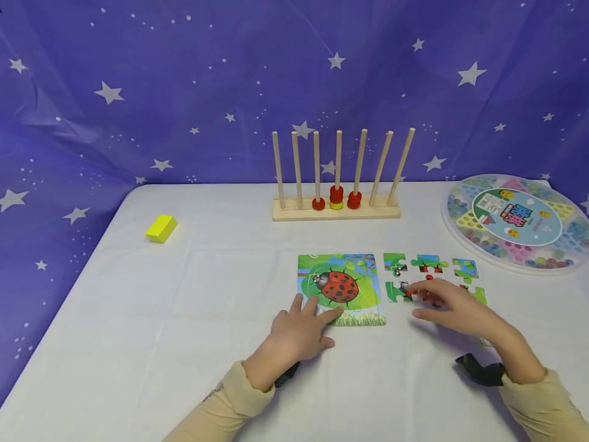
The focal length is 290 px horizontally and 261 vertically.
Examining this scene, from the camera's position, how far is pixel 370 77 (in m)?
0.495

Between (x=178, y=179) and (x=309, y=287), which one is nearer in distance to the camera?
(x=309, y=287)

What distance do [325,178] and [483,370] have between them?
1.639 feet

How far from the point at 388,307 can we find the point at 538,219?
388 millimetres

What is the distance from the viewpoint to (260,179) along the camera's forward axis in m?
0.716

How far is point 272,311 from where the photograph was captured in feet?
1.591

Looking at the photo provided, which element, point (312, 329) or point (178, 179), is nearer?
point (312, 329)

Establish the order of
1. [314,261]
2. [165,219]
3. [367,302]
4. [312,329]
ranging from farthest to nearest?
[165,219] > [314,261] > [367,302] > [312,329]

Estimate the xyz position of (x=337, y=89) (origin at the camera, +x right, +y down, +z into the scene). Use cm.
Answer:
(7.7, -26.0, 50.8)

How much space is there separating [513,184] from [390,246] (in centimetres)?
35.7

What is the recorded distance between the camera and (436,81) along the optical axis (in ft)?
1.668

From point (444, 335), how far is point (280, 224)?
37.2 centimetres

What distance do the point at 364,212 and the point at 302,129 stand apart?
0.230 metres

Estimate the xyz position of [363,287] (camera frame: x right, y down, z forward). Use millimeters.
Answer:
(123, 133, 509)

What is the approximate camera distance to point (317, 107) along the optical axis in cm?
53.8

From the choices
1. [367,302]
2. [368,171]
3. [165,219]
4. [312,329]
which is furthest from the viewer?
[368,171]

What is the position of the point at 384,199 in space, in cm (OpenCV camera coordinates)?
(20.3, -5.5, 64.1)

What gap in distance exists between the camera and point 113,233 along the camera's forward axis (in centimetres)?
62.9

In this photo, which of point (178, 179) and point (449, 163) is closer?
point (449, 163)

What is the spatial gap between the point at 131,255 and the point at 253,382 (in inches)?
15.90

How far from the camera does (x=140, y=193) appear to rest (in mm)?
713

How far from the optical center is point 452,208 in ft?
1.998

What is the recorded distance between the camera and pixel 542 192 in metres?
0.618
